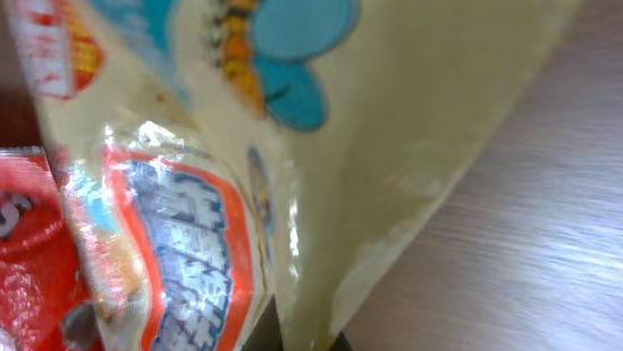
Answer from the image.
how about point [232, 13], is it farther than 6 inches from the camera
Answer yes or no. No
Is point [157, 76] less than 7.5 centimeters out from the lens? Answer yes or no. No
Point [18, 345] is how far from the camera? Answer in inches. 6.3 inches
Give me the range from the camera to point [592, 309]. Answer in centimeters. 10.7 centimeters
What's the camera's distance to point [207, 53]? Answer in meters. 0.101 meters
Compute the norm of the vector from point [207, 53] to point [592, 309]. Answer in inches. 5.1 inches
